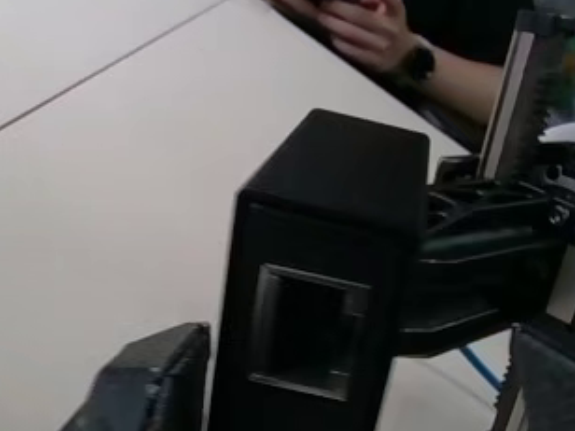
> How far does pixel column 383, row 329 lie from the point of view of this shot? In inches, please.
About 3.4 inches
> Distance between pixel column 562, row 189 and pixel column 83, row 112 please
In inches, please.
About 9.9 inches
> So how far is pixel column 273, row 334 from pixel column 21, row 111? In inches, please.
About 11.1 inches
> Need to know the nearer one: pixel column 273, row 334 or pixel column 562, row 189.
Pixel column 273, row 334
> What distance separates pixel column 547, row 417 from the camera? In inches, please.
About 3.4 inches
